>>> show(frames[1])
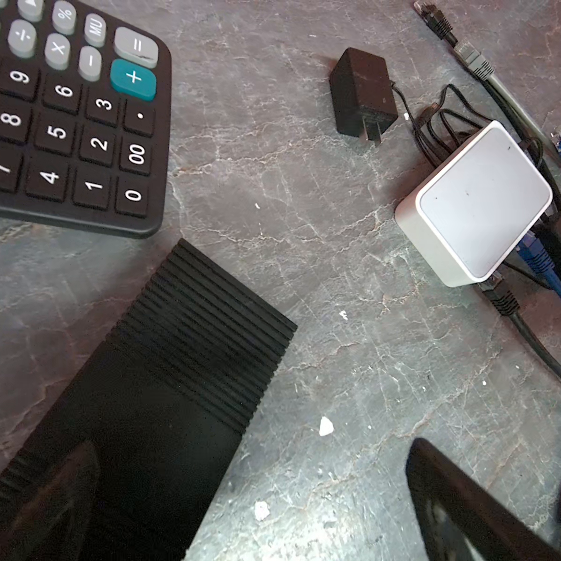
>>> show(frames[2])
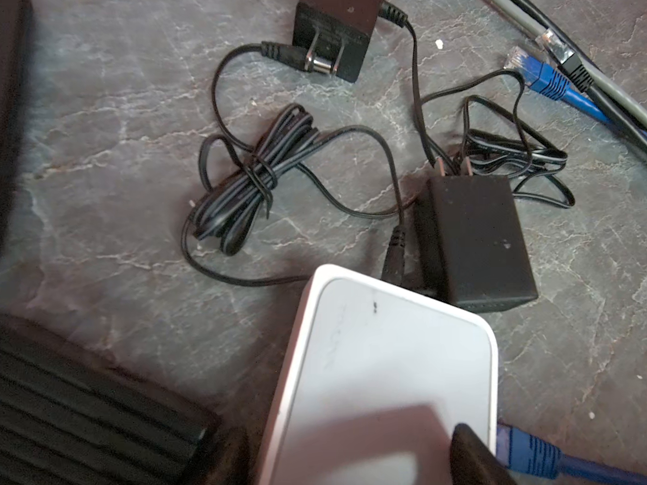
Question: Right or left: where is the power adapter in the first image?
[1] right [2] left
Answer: 1

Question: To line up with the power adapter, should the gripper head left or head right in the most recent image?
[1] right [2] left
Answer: 1

